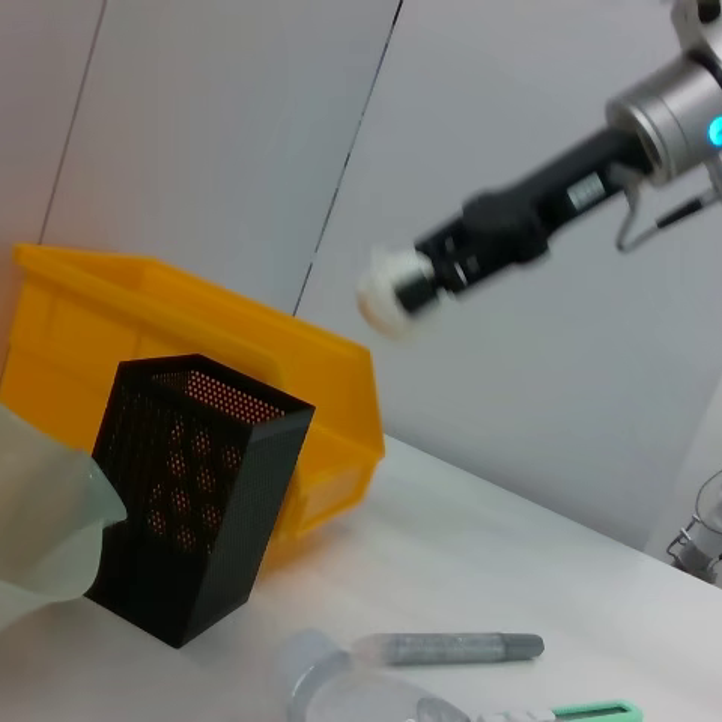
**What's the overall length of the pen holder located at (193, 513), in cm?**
13.3

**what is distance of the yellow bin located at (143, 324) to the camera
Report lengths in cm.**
50.7

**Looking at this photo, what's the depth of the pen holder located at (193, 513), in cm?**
39.8

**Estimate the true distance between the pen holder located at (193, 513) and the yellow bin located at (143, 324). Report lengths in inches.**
5.7

